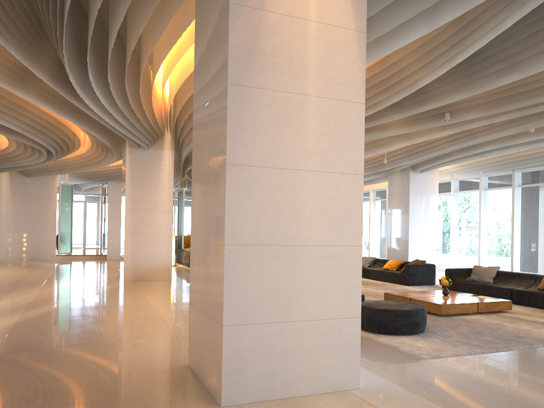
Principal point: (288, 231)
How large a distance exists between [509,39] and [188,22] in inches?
162

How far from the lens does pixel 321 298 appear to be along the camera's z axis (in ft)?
13.0

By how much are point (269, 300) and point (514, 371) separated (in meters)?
2.77

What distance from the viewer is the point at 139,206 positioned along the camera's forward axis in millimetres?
12574

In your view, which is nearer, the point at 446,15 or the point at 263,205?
the point at 263,205

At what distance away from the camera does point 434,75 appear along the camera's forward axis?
646cm

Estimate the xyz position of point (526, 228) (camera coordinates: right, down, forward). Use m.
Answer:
(7.55, -0.10, 14.92)

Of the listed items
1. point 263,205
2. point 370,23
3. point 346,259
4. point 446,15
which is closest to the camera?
point 263,205

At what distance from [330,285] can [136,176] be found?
9793 mm

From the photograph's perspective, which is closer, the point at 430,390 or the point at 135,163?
the point at 430,390

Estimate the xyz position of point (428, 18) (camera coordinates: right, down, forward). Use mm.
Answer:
(1488, -2252, 4984)

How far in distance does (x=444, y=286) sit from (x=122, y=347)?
598 cm

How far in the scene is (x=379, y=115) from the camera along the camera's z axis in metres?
9.09

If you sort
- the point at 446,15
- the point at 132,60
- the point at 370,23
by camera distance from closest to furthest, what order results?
the point at 446,15 < the point at 370,23 < the point at 132,60

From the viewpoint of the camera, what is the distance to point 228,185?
3.65m

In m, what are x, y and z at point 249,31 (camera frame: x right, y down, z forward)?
(-0.31, -1.58, 3.71)

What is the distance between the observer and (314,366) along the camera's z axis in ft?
13.0

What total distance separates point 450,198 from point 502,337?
1250cm

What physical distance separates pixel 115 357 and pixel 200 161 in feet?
7.51

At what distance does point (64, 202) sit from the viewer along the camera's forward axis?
69.2 ft

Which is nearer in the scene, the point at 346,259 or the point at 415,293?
the point at 346,259

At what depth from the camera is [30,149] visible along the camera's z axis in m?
13.8

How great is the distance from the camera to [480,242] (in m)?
16.4
